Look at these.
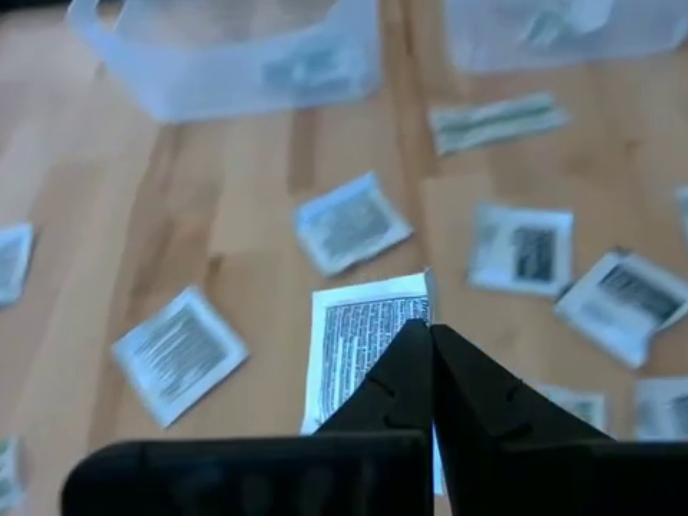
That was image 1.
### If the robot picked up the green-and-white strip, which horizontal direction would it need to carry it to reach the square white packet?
Left.

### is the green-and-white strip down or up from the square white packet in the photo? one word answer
Up.

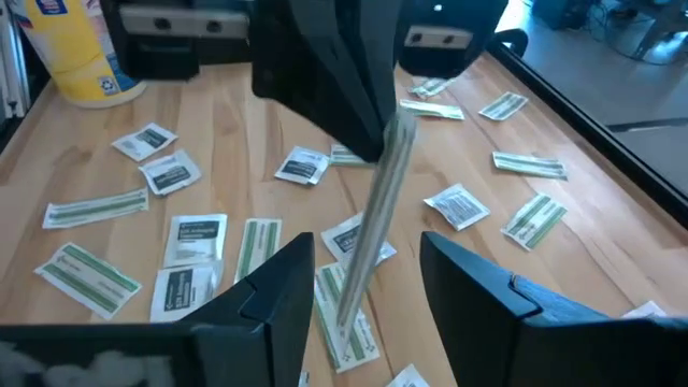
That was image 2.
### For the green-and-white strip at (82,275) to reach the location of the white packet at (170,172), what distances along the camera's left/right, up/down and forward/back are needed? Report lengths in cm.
3.2 cm right / 9.3 cm up / 9.0 cm forward.

